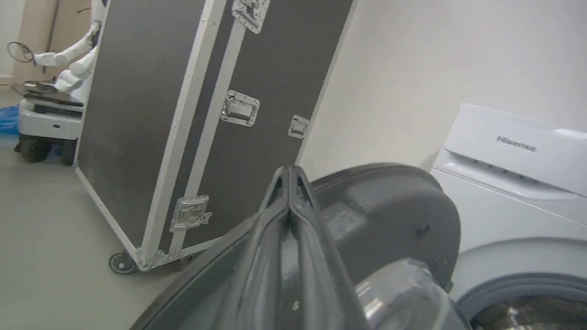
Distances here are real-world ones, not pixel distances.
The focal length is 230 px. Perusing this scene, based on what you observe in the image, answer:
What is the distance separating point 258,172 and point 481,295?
793 millimetres

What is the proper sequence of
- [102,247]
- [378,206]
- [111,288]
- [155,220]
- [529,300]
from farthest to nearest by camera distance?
[102,247] > [111,288] > [155,220] > [529,300] > [378,206]

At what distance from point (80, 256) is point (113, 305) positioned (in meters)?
0.317

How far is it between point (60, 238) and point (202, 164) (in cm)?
82.0

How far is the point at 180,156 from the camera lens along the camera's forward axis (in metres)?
0.672

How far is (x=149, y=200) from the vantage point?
708 millimetres

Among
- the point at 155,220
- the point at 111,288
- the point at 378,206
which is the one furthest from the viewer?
the point at 111,288

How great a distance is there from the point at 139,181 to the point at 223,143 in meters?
0.309

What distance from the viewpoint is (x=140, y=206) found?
74.2 cm

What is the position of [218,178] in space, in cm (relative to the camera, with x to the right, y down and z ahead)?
(-26.6, 6.5, 81.6)

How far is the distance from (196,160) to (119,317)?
577 millimetres

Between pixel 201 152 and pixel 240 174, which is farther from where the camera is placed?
pixel 240 174

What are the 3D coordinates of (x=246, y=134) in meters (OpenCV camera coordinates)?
(-0.172, -0.101, 0.846)

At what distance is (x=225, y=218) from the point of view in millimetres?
914

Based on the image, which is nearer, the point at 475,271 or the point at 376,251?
the point at 376,251

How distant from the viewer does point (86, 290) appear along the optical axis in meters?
0.745

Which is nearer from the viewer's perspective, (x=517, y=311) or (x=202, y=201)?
(x=517, y=311)

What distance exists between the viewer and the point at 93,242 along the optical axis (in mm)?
981

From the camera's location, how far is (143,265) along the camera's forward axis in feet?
2.277

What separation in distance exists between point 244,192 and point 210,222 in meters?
0.178

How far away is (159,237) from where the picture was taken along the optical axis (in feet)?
2.321

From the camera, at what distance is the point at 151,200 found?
701 millimetres

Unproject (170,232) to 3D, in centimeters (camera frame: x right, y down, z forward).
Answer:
(-40.3, 23.9, 73.5)
